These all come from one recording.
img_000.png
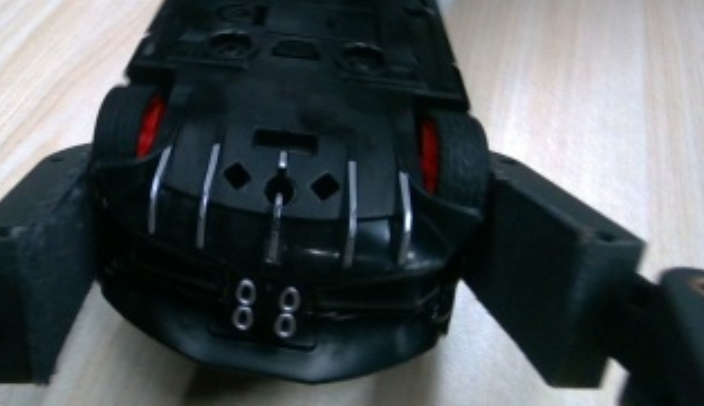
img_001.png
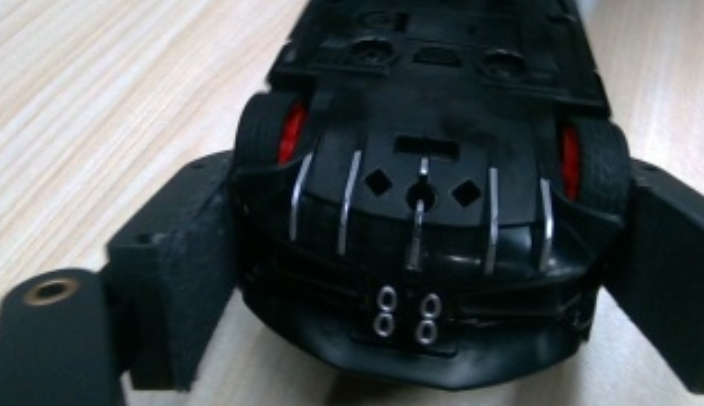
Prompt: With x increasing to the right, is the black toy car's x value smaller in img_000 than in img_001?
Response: Yes

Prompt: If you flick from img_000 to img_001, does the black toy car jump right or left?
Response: Right

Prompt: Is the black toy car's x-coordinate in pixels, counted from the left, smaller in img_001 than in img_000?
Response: No

